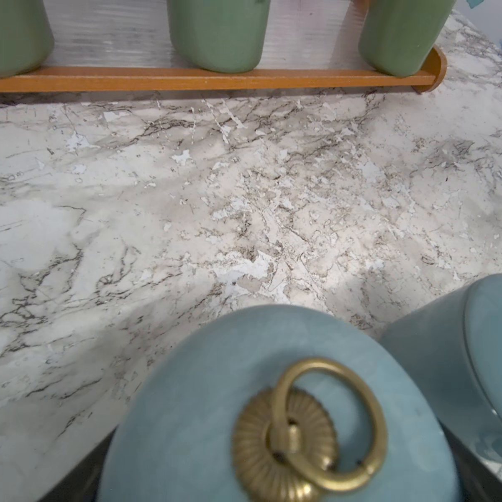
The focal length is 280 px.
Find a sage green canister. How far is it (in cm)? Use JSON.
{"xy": [402, 26], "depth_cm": 26.2}
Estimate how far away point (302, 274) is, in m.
0.194
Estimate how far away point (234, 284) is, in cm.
17.7
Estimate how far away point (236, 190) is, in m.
0.211
